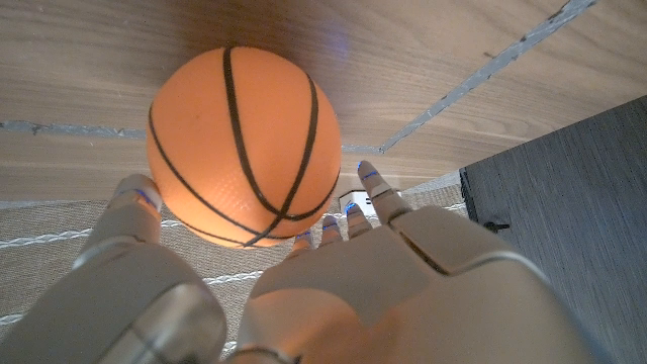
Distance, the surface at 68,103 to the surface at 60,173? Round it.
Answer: 0.17 meters.
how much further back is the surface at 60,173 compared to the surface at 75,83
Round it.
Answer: 0.12 meters.
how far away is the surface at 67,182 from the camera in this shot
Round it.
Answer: 0.31 meters.
